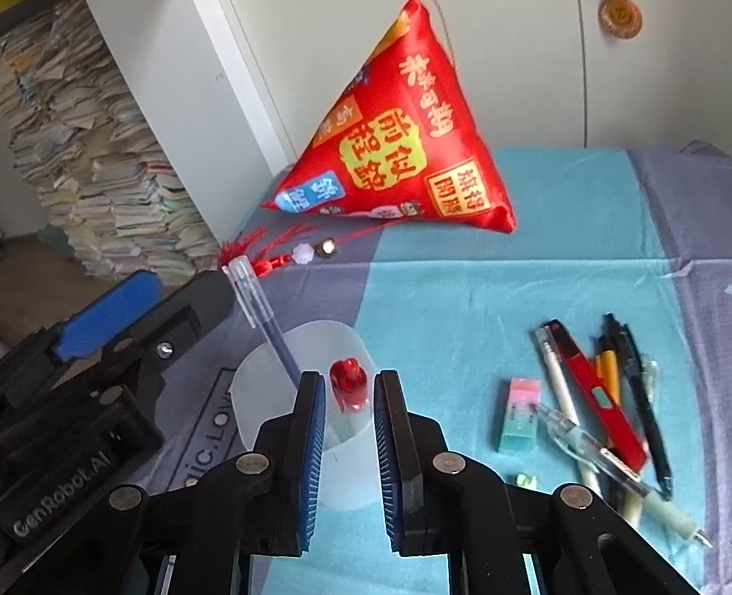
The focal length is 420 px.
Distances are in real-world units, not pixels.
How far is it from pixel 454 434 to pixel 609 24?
0.55 m

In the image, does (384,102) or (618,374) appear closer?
(618,374)

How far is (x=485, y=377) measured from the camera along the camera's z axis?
0.860 ft

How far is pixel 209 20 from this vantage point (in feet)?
1.67

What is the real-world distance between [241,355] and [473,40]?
514mm

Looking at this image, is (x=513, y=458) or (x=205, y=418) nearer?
(x=513, y=458)

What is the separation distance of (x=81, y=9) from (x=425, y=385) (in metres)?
0.95

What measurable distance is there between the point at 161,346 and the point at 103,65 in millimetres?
912

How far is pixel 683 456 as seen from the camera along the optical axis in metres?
0.18

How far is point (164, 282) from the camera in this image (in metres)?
1.30

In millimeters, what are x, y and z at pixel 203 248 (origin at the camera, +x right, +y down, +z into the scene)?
(-444, -132, 1077)

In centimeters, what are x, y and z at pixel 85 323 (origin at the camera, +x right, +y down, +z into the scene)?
(-12.1, 1.3, 15.2)

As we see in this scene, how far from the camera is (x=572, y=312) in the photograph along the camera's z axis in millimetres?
273

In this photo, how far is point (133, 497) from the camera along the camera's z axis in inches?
2.59

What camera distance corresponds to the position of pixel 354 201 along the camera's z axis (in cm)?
33.6

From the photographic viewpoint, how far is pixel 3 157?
1.59 metres

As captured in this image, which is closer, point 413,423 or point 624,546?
point 624,546
